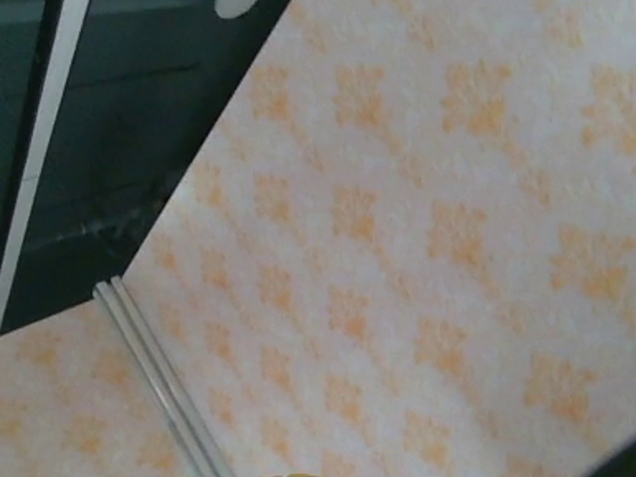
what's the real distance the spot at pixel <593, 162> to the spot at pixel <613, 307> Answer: 8.9 cm.
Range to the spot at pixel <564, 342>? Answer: 42.5 cm.
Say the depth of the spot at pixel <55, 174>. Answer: 365.1 cm.
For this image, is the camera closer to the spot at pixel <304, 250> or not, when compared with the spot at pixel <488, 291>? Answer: No.
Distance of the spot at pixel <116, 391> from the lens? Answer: 80.5 cm.
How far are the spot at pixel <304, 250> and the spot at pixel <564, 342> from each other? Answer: 23.7 cm.
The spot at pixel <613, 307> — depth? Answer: 39.4 cm.
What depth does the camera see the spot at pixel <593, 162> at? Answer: 37.7 cm.
